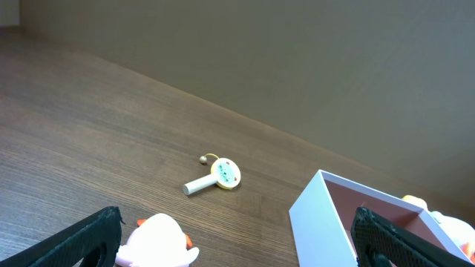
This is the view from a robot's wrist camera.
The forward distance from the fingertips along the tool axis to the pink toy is 7 cm.
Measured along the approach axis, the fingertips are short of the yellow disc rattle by 23 cm.
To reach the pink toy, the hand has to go left.
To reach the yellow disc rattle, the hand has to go left.
